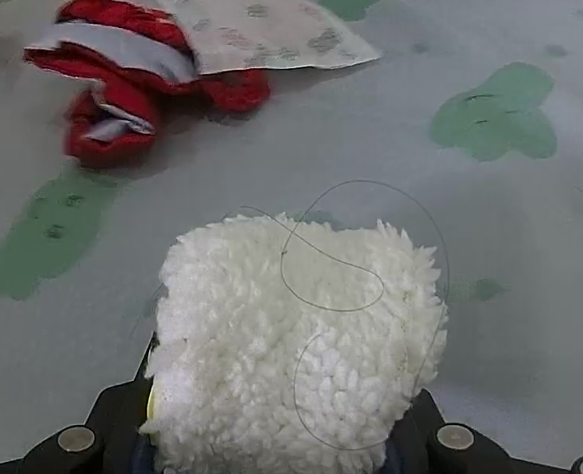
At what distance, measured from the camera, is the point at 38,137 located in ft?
0.684

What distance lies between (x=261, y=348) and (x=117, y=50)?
0.139 meters

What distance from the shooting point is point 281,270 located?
94mm

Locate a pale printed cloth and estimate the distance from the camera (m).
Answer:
(266, 26), 0.200 m

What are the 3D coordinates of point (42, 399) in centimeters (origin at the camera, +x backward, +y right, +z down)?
(-13.2, -7.6, 5.1)

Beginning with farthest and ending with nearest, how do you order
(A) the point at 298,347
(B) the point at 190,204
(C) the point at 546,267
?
(B) the point at 190,204 > (C) the point at 546,267 > (A) the point at 298,347

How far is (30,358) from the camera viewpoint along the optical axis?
0.141 metres

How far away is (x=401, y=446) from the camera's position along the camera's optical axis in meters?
0.077

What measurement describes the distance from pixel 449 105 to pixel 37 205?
6.81 inches

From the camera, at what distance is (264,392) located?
0.081 m

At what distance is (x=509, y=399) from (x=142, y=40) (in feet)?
0.592

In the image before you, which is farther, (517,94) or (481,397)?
(517,94)

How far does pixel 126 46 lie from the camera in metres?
0.174

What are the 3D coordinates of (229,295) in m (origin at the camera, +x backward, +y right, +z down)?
(-0.091, -0.011, 0.011)

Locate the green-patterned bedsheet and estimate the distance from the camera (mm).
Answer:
(546, 194), 160 mm

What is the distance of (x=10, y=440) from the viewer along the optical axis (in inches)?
4.89

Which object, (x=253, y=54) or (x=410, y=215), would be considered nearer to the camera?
(x=410, y=215)

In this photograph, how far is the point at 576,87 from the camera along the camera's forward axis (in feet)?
0.632

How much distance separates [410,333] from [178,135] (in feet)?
0.462
